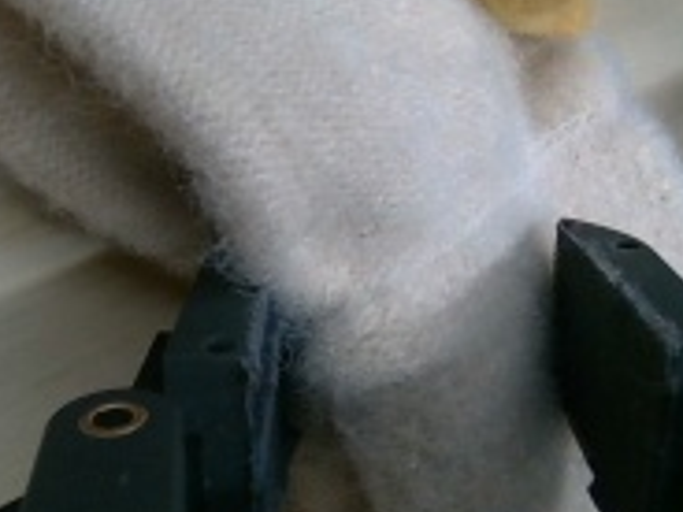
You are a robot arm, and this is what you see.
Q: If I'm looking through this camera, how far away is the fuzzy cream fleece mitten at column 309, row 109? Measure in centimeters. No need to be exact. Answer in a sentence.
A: The fuzzy cream fleece mitten at column 309, row 109 sits 7 cm from the camera.
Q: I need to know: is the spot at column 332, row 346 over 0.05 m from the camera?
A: Yes
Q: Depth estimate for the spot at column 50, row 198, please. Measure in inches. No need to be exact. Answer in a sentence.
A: Relative to the camera, the spot at column 50, row 198 sits at a depth of 4 in.
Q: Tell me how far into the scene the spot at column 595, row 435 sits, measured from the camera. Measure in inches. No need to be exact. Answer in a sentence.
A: In this image, the depth of the spot at column 595, row 435 is roughly 3 in.
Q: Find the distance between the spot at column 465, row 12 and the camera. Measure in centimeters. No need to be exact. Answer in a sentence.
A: From the viewpoint of this photo, the spot at column 465, row 12 is 9 cm away.
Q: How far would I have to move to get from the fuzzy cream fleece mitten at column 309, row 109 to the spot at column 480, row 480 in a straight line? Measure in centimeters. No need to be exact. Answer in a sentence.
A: The direct distance between the fuzzy cream fleece mitten at column 309, row 109 and the spot at column 480, row 480 works out to 4 cm.
